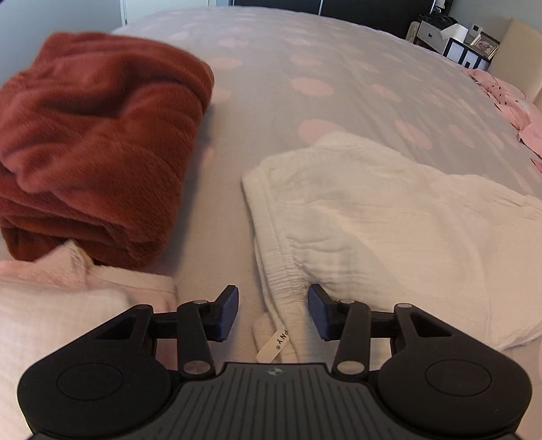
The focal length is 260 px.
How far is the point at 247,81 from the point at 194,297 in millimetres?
358

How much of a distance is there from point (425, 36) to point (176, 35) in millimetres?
1731

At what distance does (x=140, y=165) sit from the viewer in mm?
143

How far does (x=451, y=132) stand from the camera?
422mm

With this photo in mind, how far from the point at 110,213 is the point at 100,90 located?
0.332ft

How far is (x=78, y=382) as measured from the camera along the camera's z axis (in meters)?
0.042

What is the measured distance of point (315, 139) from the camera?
31.5 cm

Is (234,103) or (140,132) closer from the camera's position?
(140,132)

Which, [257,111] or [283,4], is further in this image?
[283,4]

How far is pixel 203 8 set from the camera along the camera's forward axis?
34.27 inches

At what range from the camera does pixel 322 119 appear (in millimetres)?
348

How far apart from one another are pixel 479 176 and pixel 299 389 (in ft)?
1.581

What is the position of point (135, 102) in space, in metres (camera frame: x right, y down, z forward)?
(-0.107, -0.094, 0.172)

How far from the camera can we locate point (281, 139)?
0.305 meters

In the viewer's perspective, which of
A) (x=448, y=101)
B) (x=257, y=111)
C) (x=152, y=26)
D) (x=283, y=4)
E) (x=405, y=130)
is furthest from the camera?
(x=283, y=4)

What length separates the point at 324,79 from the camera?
44.2 cm

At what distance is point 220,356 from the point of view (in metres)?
0.159

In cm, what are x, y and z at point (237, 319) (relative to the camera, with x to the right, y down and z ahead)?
(-2.4, 7.1, 17.7)

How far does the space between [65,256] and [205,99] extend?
0.587 feet

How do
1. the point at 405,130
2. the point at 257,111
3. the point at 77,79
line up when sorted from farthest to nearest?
the point at 405,130
the point at 257,111
the point at 77,79

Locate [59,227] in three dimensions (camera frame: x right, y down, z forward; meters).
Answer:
(-0.141, 0.003, 0.133)

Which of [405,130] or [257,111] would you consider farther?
[405,130]

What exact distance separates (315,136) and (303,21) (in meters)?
0.813
